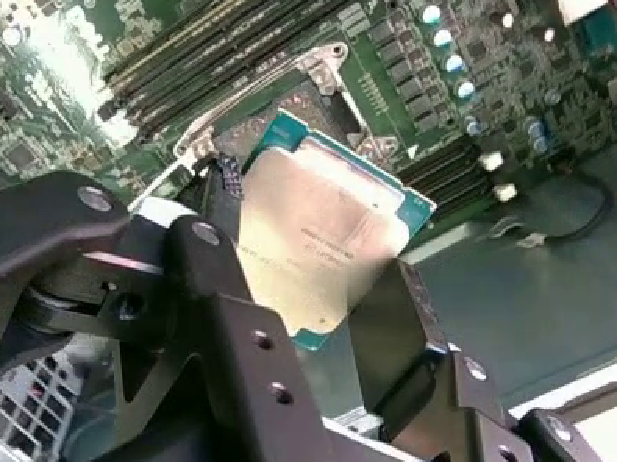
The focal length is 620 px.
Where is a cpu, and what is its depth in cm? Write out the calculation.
Position in the image: (317, 241)
Edge pixels: (242, 191), (374, 277)
Span in the image = √((374 − 242)² + (277 − 191)²) = 158 px
True span ≈ 4.1 cm
Distance from the camera = focal length × true span / span in the image = 620 × 4.1 / 158 = 16.1 cm
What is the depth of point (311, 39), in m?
0.299
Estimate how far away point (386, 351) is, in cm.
14.3
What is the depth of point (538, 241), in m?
0.307
